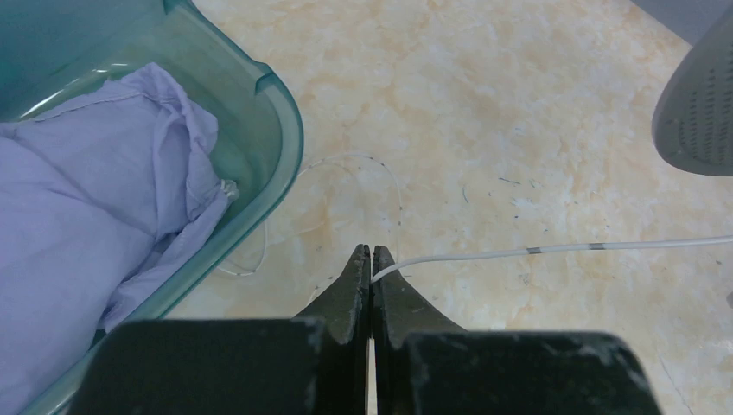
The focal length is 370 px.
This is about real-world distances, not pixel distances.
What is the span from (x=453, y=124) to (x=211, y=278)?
0.279m

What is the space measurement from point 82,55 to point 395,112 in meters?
0.281

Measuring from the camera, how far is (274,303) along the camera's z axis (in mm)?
308

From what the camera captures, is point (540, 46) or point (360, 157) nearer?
point (360, 157)

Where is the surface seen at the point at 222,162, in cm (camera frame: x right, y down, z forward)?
(-13.1, -3.9, 32.5)

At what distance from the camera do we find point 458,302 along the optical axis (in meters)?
0.340

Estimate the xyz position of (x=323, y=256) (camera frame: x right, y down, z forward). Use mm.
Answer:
(-43, 43, 328)

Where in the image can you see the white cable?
[553,248]

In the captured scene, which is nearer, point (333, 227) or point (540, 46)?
point (333, 227)

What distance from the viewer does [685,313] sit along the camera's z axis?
1.268 ft

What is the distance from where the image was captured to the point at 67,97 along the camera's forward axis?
1.031 feet

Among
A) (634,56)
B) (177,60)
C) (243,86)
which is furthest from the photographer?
(634,56)

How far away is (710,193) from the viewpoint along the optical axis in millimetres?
445

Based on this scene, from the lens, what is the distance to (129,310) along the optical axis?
0.233m

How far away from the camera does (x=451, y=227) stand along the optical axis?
0.361m

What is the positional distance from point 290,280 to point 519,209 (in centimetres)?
23.7

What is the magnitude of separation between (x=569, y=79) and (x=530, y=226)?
0.207 metres

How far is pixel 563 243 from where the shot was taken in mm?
381
